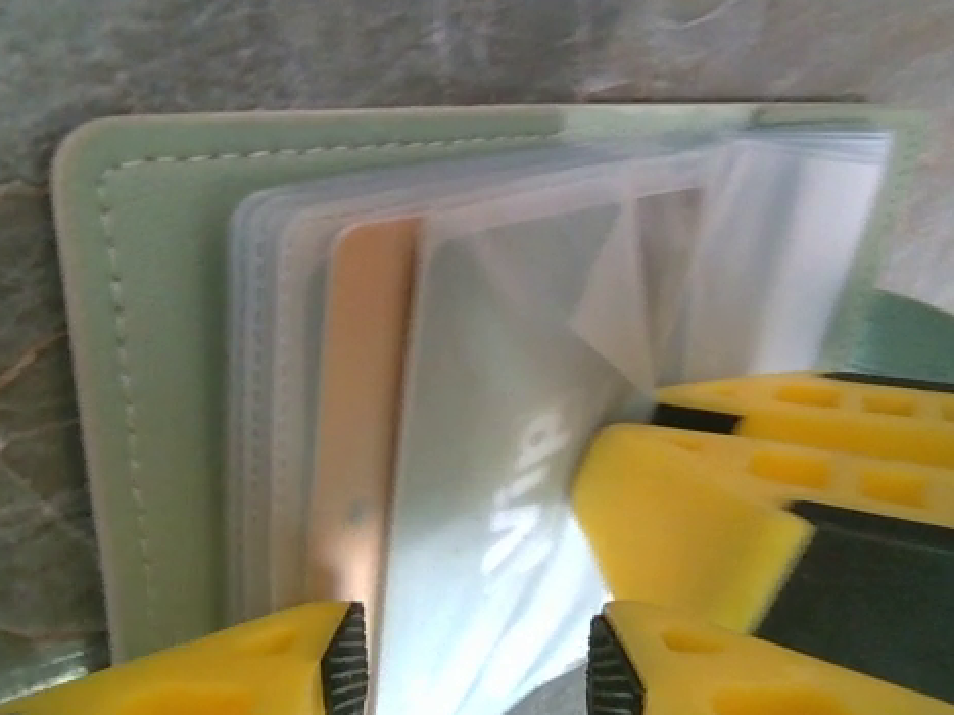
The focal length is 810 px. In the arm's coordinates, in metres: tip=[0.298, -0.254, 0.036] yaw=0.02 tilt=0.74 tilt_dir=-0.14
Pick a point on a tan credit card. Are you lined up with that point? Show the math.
Tan credit card: at (370, 419)
Where the gripper would land if lowered straight down: (393, 560)
Gap right in the picture ≈ -0.001 m
Gap up in the picture ≈ 0.023 m
Picture right, in the arm's axes = (cos(yaw), sin(yaw)) = (cos(0.02), sin(0.02)) = (1.000, 0.020)
Picture up, in the arm's axes = (-sin(yaw), cos(yaw)) = (-0.020, 1.000)
Move = gap right × picture right + gap up × picture up = -0.001 × (1.000, 0.020) + 0.023 × (-0.020, 1.000) = (-0.001, 0.023) m
New position = tip + move = (0.298, -0.254) + (-0.001, 0.023) = (0.297, -0.231) m
Distance to move = √((-0.001)² + 0.023²) = 0.023 m
Lined up (within 0.02 m)? 0.023 ≥ 0.02, so no
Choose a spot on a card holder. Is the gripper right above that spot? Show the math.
Card holder: at (150, 358)
Where the gripper would land if lowered straight down: (393, 560)
Gap right in the picture ≈ -0.020 m
Gap up in the picture ≈ 0.037 m
Picture right, in the arm's axes = (cos(yaw), sin(yaw)) = (cos(0.02), sin(0.02)) = (1.000, 0.020)
Picture up, in the arm's axes = (-sin(yaw), cos(yaw)) = (-0.020, 1.000)
Move = gap right × picture right + gap up × picture up = -0.020 × (1.000, 0.020) + 0.037 × (-0.020, 1.000) = (-0.021, 0.037) m
New position = tip + move = (0.298, -0.254) + (-0.021, 0.037) = (0.277, -0.217) m
Distance to move = √((-0.021)² + 0.037²) = 0.043 m
Lined up (within 0.02 m)? 0.043 ≥ 0.02, so no
